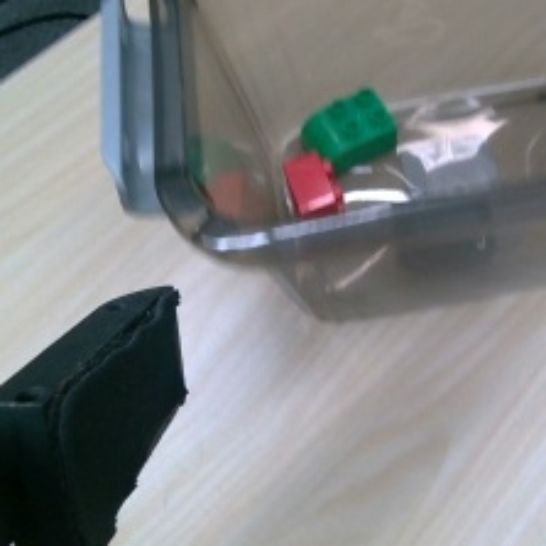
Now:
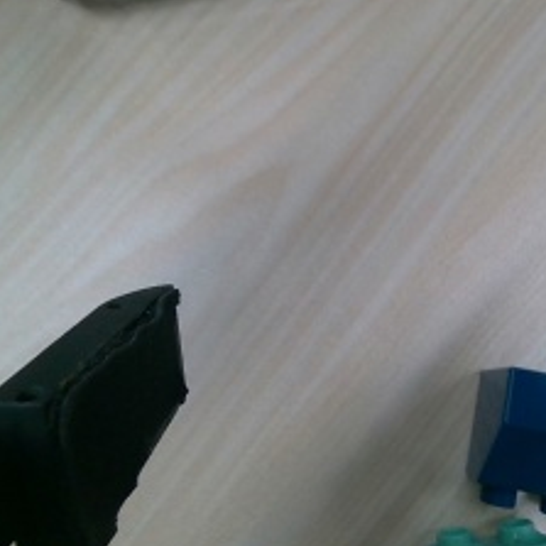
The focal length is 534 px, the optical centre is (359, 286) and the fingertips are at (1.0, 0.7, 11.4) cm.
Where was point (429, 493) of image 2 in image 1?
out of view
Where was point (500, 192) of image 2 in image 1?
out of view
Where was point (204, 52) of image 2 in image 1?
[393, 351]
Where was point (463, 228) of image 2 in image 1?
out of view
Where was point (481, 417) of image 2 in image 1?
out of view
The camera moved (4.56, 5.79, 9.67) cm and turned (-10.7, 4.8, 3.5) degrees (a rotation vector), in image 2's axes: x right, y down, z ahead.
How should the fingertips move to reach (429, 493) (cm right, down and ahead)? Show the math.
In image 1: out of view, so can't triangulate
Depth by eye ≈ 14.7 cm
Right of the camera = (x - centre x) * depth / focal length = (429 - 359) * 14.7 / 534 = 1.9 cm
Down from the camera = (y - centre y) * depth / focal length = (493 - 286) * 14.7 / 534 = 5.7 cm
From the fingertips = (right, down, depth) - fingertips = (1.9, 5.7, 14.7) - (1.0, 0.7, 11.4) = (0.9, 5.0, 3.3) cm
Between the fingers? no
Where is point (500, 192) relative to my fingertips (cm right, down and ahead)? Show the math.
In image 1: out of view, so can't triangulate
Depth by eye ≈ 16.3 cm
Right of the camera = (x - centre x) * depth / focal length = (500 - 359) * 16.3 / 534 = 4.3 cm
Down from the camera = (y - centre y) * depth / focal length = (192 - 286) * 16.3 / 534 = -2.9 cm
From the fingertips = (right, down, depth) - fingertips = (4.3, -2.9, 16.3) - (1.0, 0.7, 11.4) = (3.3, -3.6, 4.9) cm
Between the fingers? no
